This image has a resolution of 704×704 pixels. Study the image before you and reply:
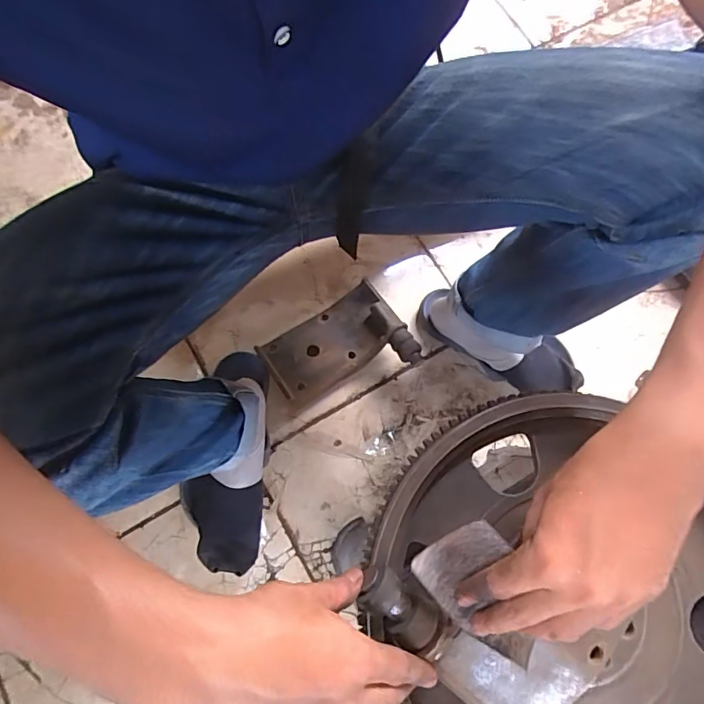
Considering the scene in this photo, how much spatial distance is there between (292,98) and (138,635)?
30.0 centimetres

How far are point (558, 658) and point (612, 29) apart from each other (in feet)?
3.451

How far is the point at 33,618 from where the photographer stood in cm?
18.1

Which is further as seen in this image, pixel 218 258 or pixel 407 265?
pixel 407 265

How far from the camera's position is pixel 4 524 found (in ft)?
0.638

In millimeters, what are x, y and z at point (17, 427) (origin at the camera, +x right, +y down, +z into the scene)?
(-184, 42, 264)

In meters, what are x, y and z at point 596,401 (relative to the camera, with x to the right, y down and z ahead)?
(0.190, 0.039, 0.363)

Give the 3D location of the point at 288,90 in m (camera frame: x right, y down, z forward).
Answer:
(-0.039, -0.160, 0.298)

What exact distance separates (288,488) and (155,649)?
19.22 inches

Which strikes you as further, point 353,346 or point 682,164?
point 353,346

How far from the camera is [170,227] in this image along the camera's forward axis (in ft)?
1.281

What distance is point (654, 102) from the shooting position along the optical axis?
0.989ft

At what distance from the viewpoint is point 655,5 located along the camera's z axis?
36.00 inches

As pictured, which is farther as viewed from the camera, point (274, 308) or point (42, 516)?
point (274, 308)

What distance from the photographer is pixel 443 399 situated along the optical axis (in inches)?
28.04

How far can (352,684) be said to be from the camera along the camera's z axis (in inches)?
9.65

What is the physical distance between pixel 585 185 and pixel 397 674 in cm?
34.6

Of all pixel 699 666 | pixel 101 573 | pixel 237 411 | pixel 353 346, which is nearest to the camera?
pixel 101 573

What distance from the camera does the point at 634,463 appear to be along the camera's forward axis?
0.222 meters

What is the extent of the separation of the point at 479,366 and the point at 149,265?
0.494 m

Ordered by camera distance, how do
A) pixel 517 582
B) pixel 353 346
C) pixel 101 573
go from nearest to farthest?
1. pixel 101 573
2. pixel 517 582
3. pixel 353 346

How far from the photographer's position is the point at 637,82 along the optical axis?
31.1 cm

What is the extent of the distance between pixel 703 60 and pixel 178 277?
0.390 m
